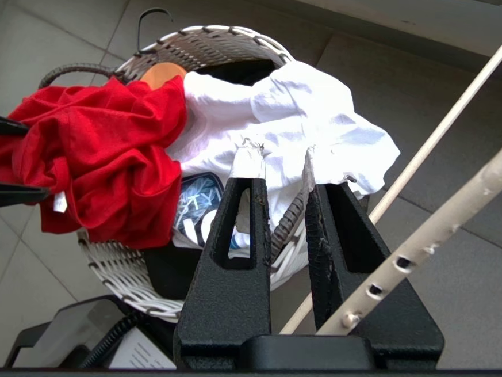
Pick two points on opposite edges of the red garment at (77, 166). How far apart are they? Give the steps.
Real size ~ 16.6 cm
Edge pixels: (72, 230), (85, 86)
Size in the image = sqrt((85 - 72)**2 + (230 - 86)**2) = 145 px
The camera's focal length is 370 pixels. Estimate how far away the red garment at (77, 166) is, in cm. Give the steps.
Distance from the camera = focal length * real size / size in the image = 370 * 16.6 / 145 = 42.4 cm
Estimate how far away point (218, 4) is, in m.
0.861
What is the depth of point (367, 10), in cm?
60.3
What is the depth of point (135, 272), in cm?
50.5
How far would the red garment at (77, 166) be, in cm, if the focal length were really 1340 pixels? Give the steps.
Distance from the camera = focal length * real size / size in the image = 1340 * 16.6 / 145 = 153.4 cm
